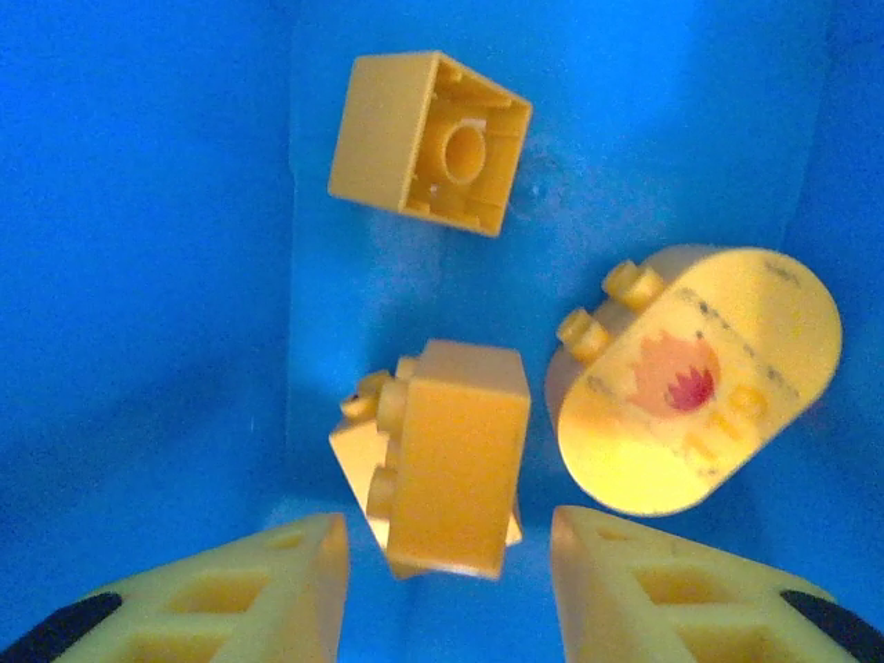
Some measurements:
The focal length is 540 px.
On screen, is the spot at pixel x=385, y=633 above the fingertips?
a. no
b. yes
a. no
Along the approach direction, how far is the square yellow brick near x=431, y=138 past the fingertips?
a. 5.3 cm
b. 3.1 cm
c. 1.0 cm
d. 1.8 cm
a. 5.3 cm
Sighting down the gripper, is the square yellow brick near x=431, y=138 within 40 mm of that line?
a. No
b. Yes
a. No
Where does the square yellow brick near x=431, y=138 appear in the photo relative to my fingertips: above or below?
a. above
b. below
a. above
